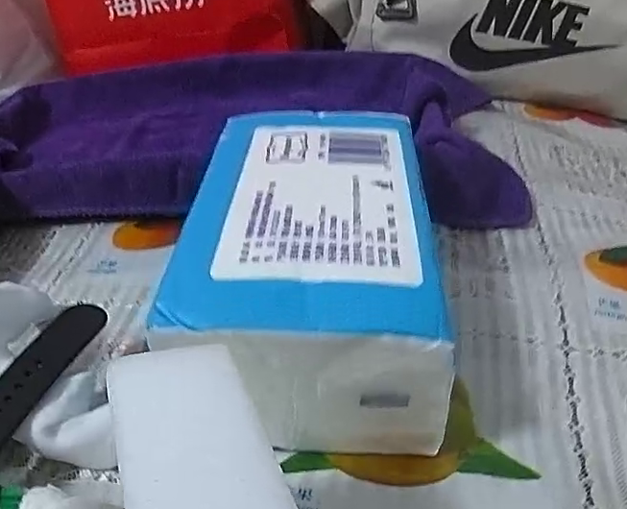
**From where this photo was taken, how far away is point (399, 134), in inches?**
approx. 10.2 in

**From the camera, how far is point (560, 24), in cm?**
approx. 43.1 cm

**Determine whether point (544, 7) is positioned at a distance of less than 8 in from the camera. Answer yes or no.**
no

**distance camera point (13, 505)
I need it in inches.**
approx. 6.0 in

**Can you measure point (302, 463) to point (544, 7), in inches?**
approx. 16.4 in

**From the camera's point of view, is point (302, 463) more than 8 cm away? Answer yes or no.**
yes

